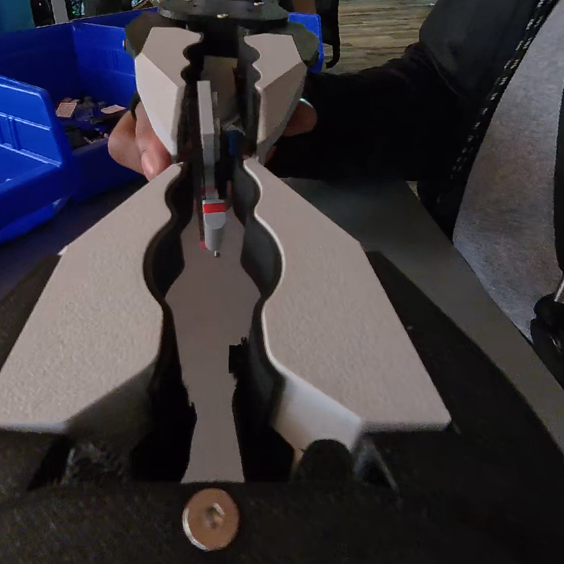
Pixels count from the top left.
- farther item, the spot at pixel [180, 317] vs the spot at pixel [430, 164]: The spot at pixel [430, 164]
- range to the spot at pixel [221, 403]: 23.0 centimetres
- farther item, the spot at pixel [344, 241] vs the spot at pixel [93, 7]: The spot at pixel [93, 7]
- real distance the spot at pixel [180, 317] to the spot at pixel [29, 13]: 68.3 centimetres
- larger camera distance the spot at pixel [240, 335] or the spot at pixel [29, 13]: The spot at pixel [29, 13]
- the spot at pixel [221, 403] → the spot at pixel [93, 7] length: 190.9 centimetres
